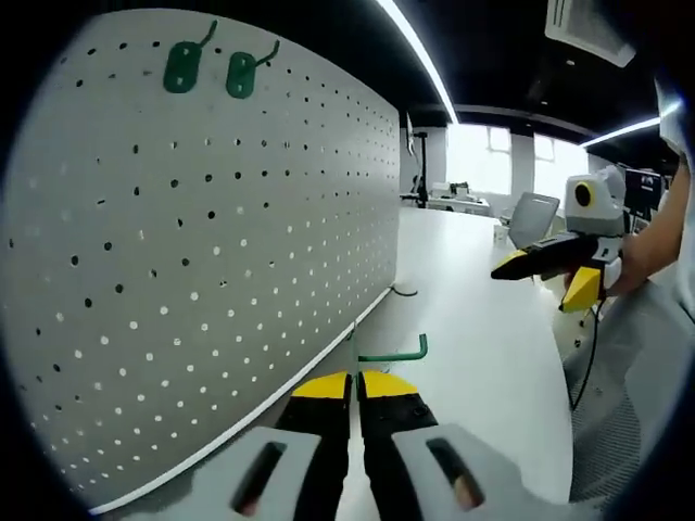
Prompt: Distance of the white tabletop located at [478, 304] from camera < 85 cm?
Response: yes

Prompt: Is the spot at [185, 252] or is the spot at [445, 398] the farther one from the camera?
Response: the spot at [445, 398]

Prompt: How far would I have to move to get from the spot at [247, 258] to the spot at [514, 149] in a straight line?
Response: 606 cm

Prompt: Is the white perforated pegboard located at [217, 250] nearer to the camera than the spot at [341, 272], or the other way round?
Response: the white perforated pegboard located at [217, 250]

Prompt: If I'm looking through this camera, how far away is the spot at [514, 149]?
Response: 386 cm

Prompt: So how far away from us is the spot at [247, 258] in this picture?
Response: 17 cm

